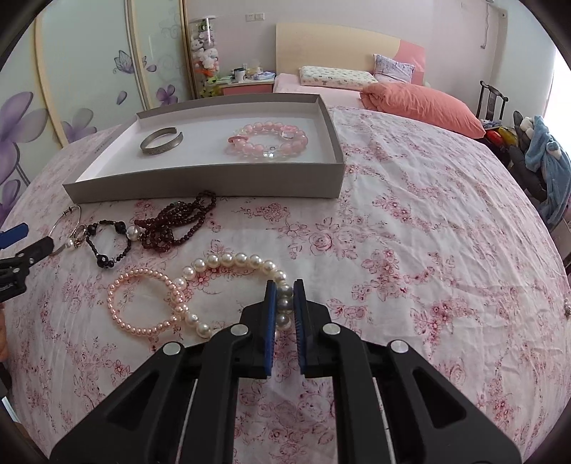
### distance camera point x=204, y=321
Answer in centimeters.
11.5 centimeters.

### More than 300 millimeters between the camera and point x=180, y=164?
Nope.

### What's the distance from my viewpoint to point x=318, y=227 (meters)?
0.161 meters.

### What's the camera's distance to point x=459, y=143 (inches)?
11.6 inches.

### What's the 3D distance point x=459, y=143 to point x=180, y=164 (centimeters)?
46.3 centimeters.

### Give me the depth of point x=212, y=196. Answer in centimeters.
17.5 centimeters.

